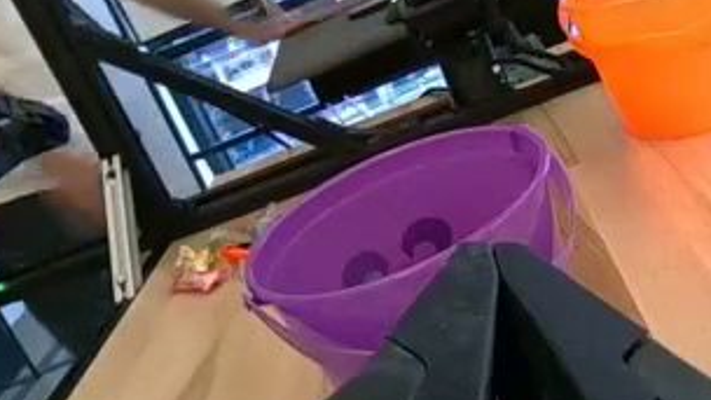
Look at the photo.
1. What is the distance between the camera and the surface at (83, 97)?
roughly 76.2 centimeters
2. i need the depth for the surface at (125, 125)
roughly 78.4 centimeters
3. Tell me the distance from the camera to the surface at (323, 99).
roughly 110.3 centimeters
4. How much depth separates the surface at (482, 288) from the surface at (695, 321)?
roughly 27.6 centimeters
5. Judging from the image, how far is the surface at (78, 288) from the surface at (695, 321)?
roughly 67.8 centimeters
